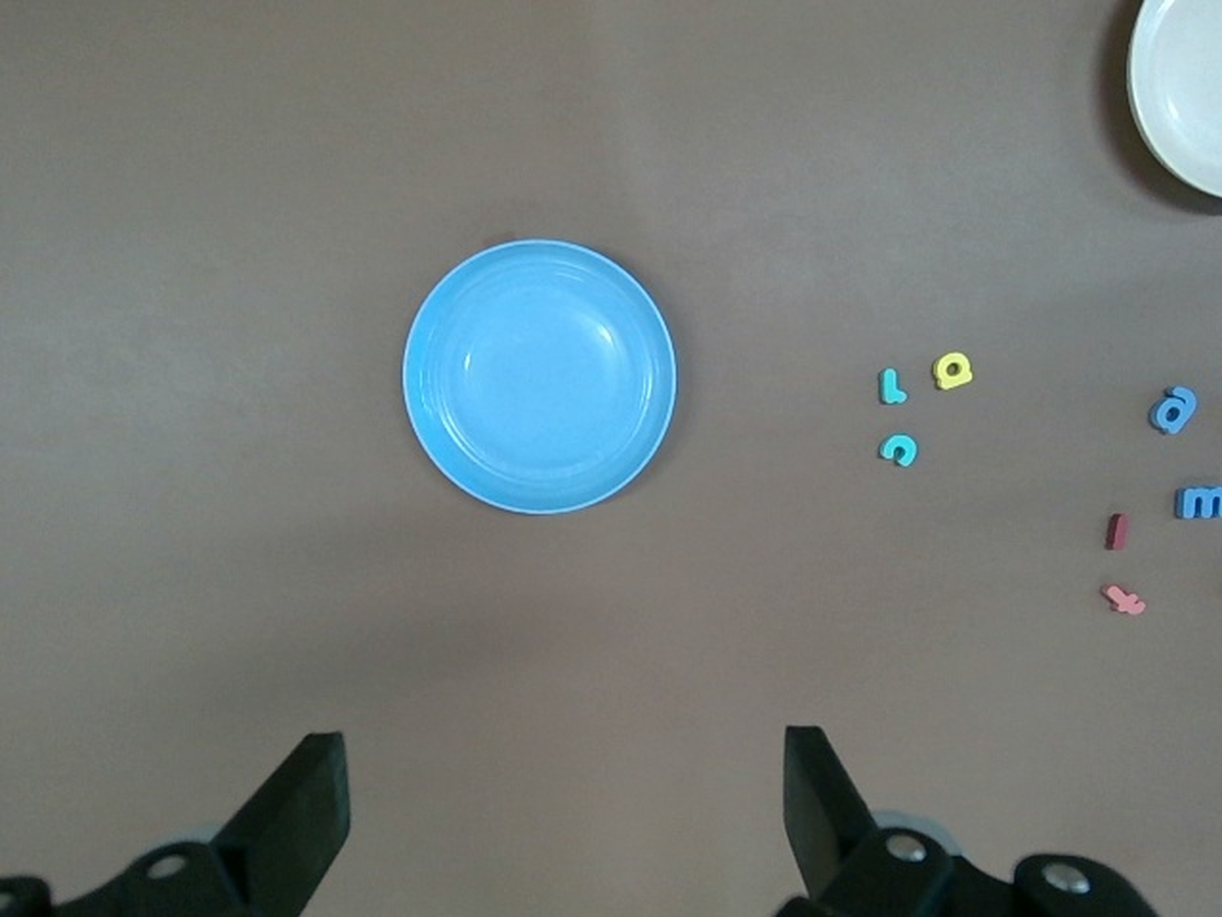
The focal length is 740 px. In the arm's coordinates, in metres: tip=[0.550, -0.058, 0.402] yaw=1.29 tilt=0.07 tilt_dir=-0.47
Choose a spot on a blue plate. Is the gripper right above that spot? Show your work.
Blue plate: pixel (541, 354)
Going straight down, the gripper lands at: (609, 469)
Error right in the image ≈ -0.050 m
Error up in the image ≈ 0.086 m
Image right, in the arm's axes = (cos(yaw), sin(yaw)) = (cos(1.29), sin(1.29)) = (0.277, 0.961)
Image up, in the arm's axes = (-sin(yaw), cos(yaw)) = (-0.961, 0.277)
Move = error right × image right + error up × image up = -0.050 × (0.277, 0.961) + 0.086 × (-0.961, 0.277) = (-0.096, -0.024) m
Target = tip + move = (0.550, -0.058) + (-0.096, -0.024) = (0.454, -0.082) m
Distance to move = √((-0.096)² + (-0.024)²) = 0.099 m
Lined up (within 0.02 m)? 0.099 ≥ 0.02, so no
